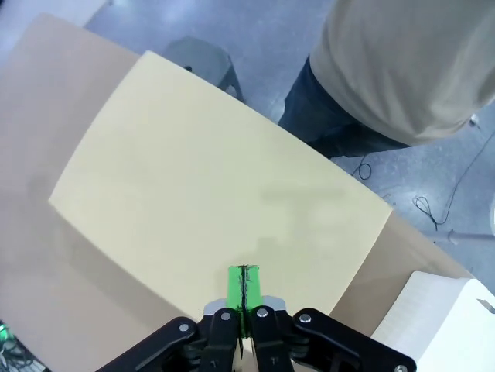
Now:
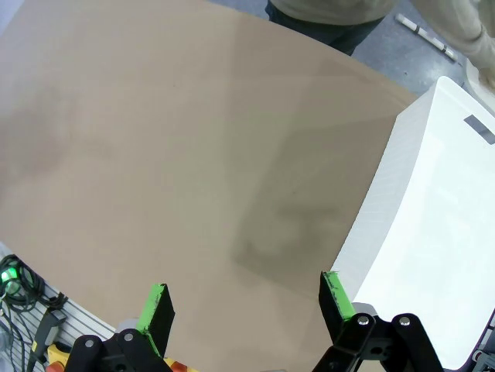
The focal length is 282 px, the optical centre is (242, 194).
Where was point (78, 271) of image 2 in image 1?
[74, 353]
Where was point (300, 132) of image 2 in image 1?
hidden
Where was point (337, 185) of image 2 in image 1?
hidden
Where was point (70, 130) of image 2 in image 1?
[63, 221]
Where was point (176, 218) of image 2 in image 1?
hidden
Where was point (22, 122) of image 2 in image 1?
[13, 185]
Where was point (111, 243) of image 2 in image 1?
[106, 344]
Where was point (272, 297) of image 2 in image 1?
out of view
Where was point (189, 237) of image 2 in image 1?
hidden
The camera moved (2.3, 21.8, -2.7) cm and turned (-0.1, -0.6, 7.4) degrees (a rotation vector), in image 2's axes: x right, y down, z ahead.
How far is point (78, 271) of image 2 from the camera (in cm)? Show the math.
Match in image 1: (74, 353)
Lens distortion: too large to triangulate
Depth ≈ 47.5 cm
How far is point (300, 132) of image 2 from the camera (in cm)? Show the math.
Match in image 1: hidden, so can't triangulate
Depth ≈ 39.6 cm
